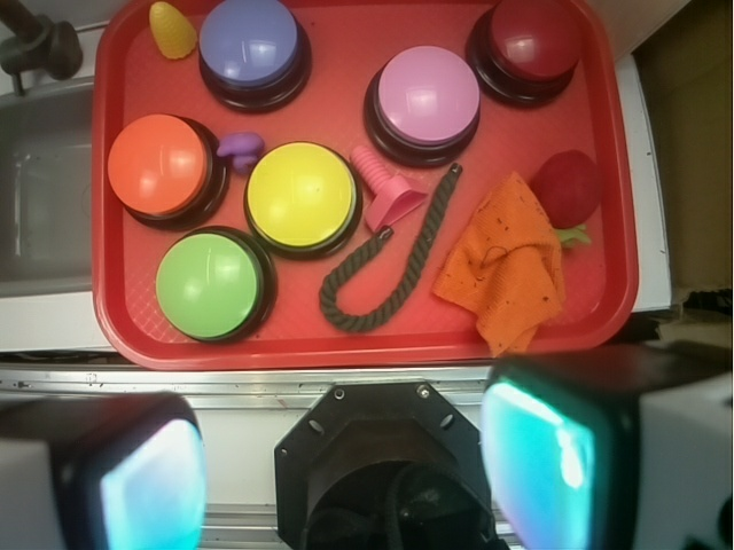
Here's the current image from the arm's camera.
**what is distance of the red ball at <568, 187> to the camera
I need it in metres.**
I'd say 0.253 metres.

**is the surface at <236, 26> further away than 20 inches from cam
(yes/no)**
no

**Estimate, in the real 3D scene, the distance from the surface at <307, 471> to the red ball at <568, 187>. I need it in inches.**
Approximately 10.5 inches.

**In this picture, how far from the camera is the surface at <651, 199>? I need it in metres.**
Roughly 0.296 metres from the viewpoint.

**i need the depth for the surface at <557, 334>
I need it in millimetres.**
The surface at <557, 334> sits about 281 millimetres away.

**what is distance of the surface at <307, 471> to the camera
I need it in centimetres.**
25.8 centimetres, roughly.

